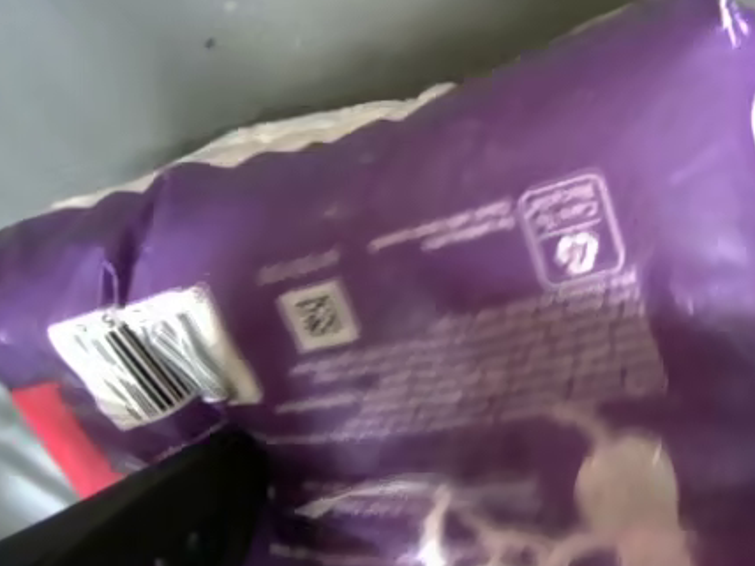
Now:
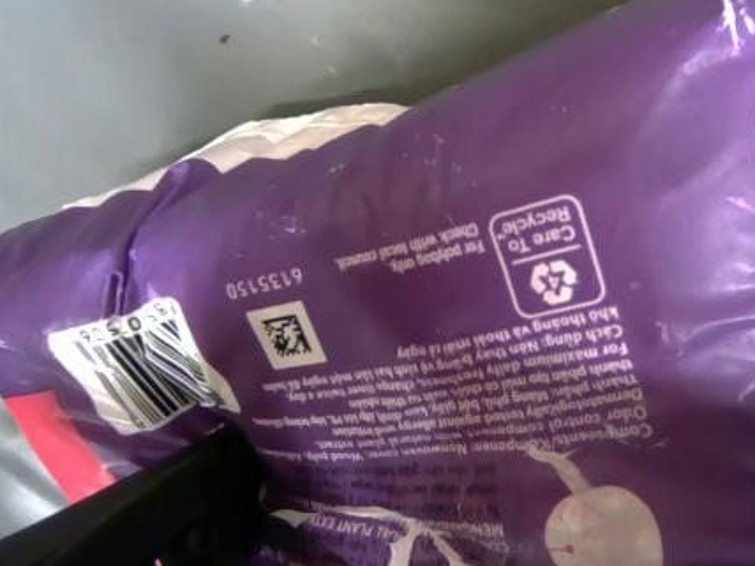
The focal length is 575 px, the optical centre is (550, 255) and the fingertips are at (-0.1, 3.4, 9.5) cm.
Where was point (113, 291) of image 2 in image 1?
[109, 284]
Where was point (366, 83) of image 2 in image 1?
[349, 87]
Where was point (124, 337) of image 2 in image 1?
[121, 329]
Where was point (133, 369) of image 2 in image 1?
[129, 361]
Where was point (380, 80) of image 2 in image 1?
[363, 83]
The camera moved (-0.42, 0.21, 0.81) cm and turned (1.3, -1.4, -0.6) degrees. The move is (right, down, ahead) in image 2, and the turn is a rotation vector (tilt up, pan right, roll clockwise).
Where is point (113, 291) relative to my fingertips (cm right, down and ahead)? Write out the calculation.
Same point in image 1: (109, 284)
Lens distortion: small, but the shift is too small to rely on once the turn is undone
Depth ≈ 7.9 cm
Right of the camera = (x − centre x) × depth / focal length = (113 − 550) × 7.9 / 575 = -6.0 cm
Down from the camera = (y − centre y) × depth / focal length = (291 − 255) × 7.9 / 575 = 0.5 cm
Offset = (right, down, depth) − fingertips = (-6.0, 0.5, 7.9) − (-0.1, 3.4, 9.5) = (-5.9, -2.9, -1.6) cm
Is that point where the fingertips would close? no
